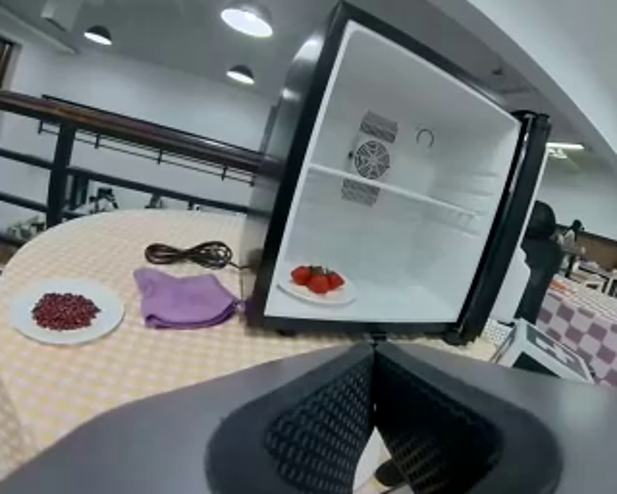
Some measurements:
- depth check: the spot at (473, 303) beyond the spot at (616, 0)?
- no
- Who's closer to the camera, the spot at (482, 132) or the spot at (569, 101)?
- the spot at (482, 132)
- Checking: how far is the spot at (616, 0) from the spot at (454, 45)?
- 191 centimeters
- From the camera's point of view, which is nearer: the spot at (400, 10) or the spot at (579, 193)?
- the spot at (400, 10)
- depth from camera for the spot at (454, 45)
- 266 centimeters
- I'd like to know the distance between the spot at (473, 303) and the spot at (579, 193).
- 622 centimeters
